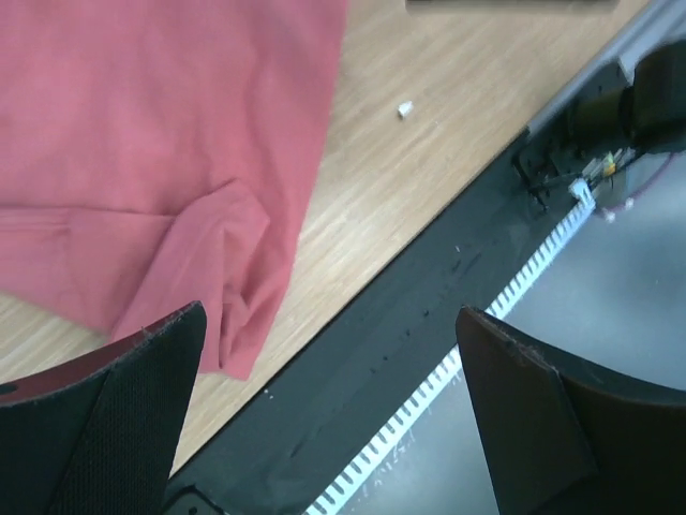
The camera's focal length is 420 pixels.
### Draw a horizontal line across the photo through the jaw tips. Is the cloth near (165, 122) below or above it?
above

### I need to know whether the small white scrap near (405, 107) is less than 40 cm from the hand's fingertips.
yes

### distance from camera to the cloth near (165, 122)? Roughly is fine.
30 cm

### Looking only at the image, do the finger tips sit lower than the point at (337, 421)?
no

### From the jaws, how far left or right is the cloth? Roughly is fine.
12 cm to the left

